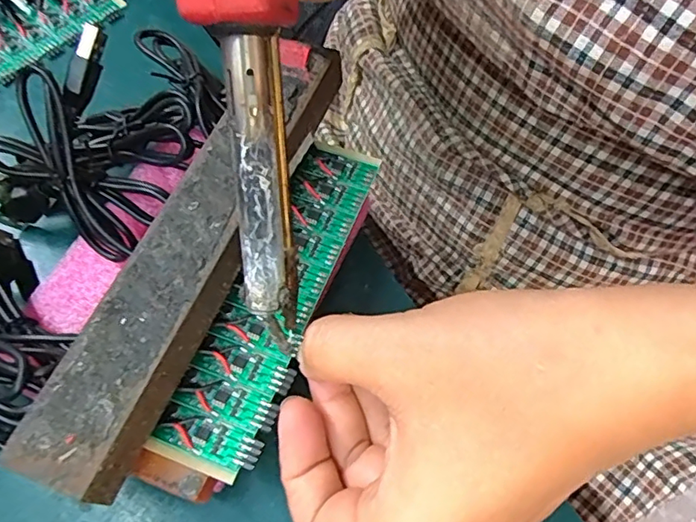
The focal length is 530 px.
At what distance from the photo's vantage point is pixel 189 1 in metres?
0.141

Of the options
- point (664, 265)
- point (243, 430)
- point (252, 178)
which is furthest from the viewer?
point (664, 265)

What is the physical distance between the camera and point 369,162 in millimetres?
235

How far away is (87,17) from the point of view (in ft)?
1.048

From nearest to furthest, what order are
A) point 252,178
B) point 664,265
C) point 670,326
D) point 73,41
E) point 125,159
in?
point 670,326 → point 252,178 → point 125,159 → point 664,265 → point 73,41

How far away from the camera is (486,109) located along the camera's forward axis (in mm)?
266

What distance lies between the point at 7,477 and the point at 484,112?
10.27 inches

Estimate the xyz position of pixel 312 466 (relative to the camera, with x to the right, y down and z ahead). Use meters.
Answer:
(-0.011, 0.068, 0.177)

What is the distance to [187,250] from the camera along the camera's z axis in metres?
0.190

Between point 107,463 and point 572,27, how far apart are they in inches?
8.06

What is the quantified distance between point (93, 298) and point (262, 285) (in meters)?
0.099

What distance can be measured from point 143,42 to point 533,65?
0.595 feet

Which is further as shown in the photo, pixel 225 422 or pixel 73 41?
pixel 73 41

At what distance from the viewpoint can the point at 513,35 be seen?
20.1cm

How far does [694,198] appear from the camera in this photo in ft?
0.776

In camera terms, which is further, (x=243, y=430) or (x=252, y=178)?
(x=243, y=430)

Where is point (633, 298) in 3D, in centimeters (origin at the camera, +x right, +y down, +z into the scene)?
(7.3, 1.0, 13.1)

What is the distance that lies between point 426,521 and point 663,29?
161mm

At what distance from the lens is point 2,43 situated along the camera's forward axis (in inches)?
12.14

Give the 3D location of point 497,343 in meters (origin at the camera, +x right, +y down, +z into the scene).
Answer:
(0.038, 0.021, 0.132)

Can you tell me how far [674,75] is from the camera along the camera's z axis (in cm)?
16.4

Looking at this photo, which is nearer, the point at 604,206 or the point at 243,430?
the point at 243,430

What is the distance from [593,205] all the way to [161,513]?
237mm
